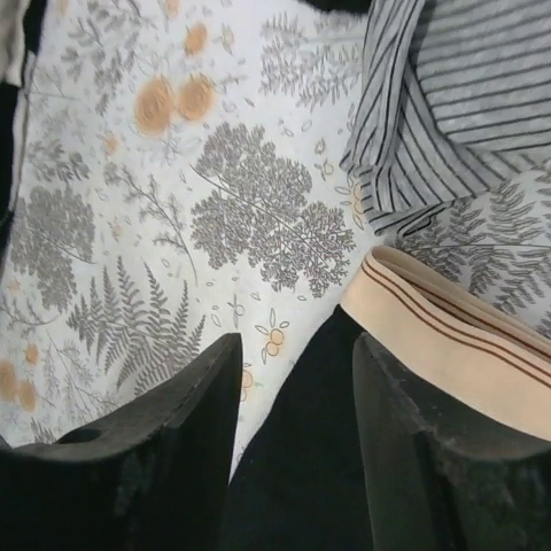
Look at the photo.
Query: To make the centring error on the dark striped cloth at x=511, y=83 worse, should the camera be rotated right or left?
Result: Left
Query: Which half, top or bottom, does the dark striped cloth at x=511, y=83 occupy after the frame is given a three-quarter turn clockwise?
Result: Top
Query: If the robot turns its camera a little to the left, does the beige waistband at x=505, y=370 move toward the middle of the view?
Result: No
